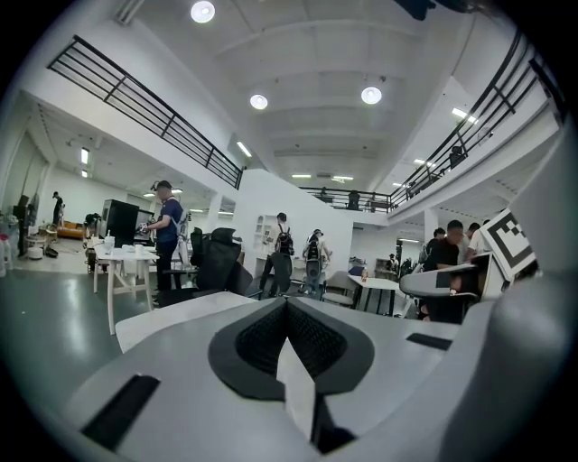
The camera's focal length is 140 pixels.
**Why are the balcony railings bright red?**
The balcony railings aren't red; they are black.

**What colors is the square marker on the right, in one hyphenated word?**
Black-and-white

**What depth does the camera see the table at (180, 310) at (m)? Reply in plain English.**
The distance between the lens and the table at (180, 310) is 0.44 m.

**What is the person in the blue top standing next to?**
The person in the blue top is standing next to a white table.

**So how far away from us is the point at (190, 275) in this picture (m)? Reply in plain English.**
The point at (190, 275) sits 2.71 m from the camera.

